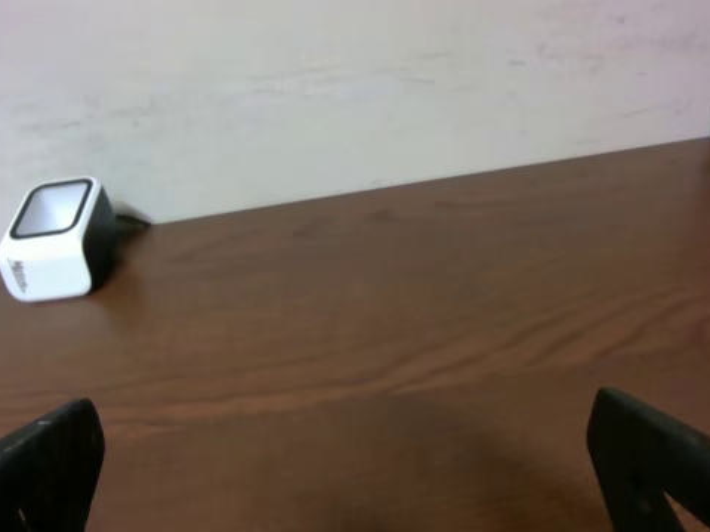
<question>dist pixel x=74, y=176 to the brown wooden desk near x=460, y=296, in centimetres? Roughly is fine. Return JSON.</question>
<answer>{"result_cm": 46}</answer>
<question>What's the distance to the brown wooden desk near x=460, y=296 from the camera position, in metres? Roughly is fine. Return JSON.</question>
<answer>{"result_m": 0.40}</answer>
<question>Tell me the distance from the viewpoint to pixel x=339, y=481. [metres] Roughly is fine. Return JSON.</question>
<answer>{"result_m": 0.27}</answer>
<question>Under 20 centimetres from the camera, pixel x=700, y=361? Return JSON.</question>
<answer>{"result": false}</answer>
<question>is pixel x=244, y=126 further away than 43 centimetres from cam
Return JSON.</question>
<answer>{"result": true}</answer>
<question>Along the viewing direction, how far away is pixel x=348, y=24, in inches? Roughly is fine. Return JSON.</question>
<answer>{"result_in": 20}</answer>
